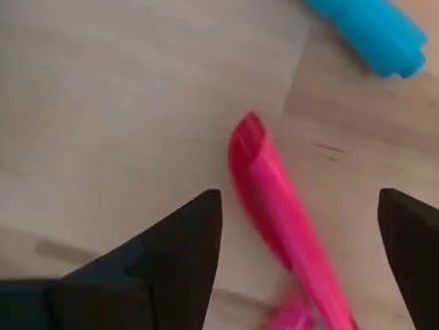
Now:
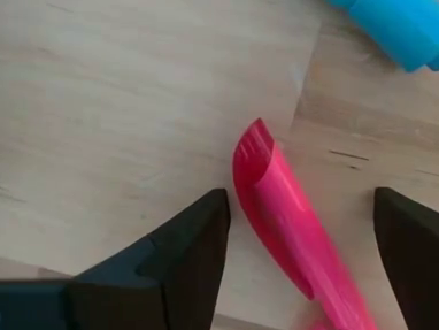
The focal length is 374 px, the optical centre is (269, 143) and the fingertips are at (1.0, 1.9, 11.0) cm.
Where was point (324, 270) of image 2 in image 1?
[304, 248]
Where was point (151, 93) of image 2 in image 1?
[152, 83]
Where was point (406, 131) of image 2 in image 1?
[378, 129]
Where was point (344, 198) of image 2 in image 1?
[323, 184]
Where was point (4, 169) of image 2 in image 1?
[8, 145]
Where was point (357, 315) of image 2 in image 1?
[327, 284]
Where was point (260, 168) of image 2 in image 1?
[252, 155]
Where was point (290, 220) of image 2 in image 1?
[276, 202]
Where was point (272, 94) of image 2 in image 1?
[264, 90]
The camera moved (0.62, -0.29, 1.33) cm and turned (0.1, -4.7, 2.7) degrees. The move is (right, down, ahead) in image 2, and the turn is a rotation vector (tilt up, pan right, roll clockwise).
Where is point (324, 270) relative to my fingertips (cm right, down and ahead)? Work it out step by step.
Same point in image 1: (304, 248)
Lens distortion: small
With the camera's turn undone = (304, 248) rotated by (-0.1, 4.7, -2.7) degrees = (340, 247)
Shift in y = 247 - 270 = -23 px
Pixels from centre = 247 - 143 = 104 px
Depth = (focal length × move down - pixels from centre × move ahead) / shift = (374 × (-0.29) - 104 × 1.33) / (-23) = (-108.46 - 138.32) / (-23) = -246.78 / (-23) = 10.7 cm
Right of the camera = (x - centre x) × depth / focal length = (324 - 269) × 10.7 / 374 = 1.6 cm
Down from the camera = (y - centre y) × depth / focal length = (270 - 143) × 10.7 / 374 = 3.6 cm
From the fingertips = (right, down, depth) - fingertips = (1.6, 3.6, 10.7) - (1.0, 1.9, 11.0) = (0.6, 1.7, -0.3) cm
If I closed now, would that point be between the fingertips? maybe
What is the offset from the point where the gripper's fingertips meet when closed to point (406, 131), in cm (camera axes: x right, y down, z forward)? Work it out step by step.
Same point in image 1: (378, 129)
Lens distortion: small
With the camera's turn undone = (378, 129) rotated by (-0.1, 4.7, -2.7) degrees = (411, 123)
Shift in y = 123 - 131 = -8 px, too small to triangulate
Estimated depth ≈ 10.1 cm
Right of the camera = (x - centre x) × depth / focal length = (406 - 269) × 10.1 / 374 = 3.7 cm
Down from the camera = (y - centre y) × depth / focal length = (131 - 143) × 10.1 / 374 = -0.3 cm
From the fingertips = (right, down, depth) - fingertips = (3.7, -0.3, 10.1) - (1.0, 1.9, 11.0) = (2.7, -2.2, -0.9) cm
If I closed now, would that point be between the fingertips? no
